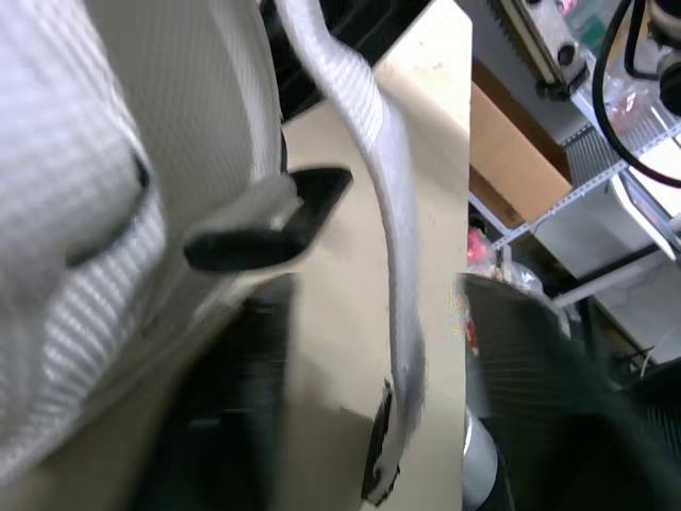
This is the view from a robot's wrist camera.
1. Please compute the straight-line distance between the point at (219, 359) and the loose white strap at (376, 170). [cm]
3.6 centimeters
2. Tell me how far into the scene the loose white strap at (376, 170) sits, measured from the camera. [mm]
54 millimeters
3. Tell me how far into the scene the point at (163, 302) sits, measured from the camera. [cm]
7.6 centimeters
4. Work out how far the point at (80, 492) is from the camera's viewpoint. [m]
0.064 meters
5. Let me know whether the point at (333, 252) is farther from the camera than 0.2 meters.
no
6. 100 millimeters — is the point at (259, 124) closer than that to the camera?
yes
